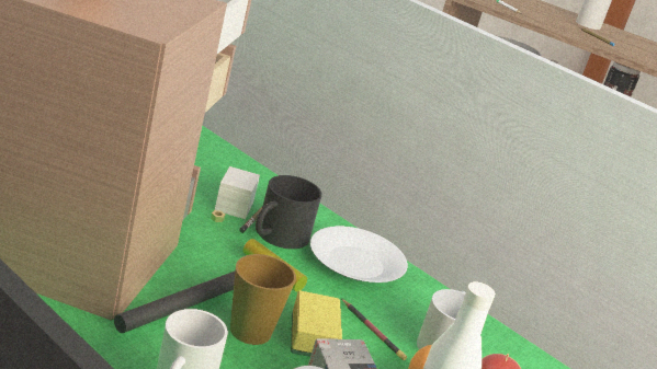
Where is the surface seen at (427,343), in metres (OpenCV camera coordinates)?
(0.136, 0.219, 1.269)

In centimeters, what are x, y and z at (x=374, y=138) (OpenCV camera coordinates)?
(8.9, -9.0, 177.7)

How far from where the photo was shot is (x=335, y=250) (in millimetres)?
1461

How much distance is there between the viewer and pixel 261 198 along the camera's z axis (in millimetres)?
1560

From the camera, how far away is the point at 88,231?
112.5 cm

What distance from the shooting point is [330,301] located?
49.76 inches

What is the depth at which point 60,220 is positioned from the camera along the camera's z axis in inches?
44.42

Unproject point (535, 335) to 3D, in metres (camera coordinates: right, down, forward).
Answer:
(0.365, 0.266, 1.627)

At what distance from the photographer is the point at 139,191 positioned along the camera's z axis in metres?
1.091

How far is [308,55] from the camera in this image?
72.66 inches

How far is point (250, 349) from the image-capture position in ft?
3.908

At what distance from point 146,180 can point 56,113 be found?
132 millimetres

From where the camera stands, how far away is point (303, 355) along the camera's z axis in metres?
1.207
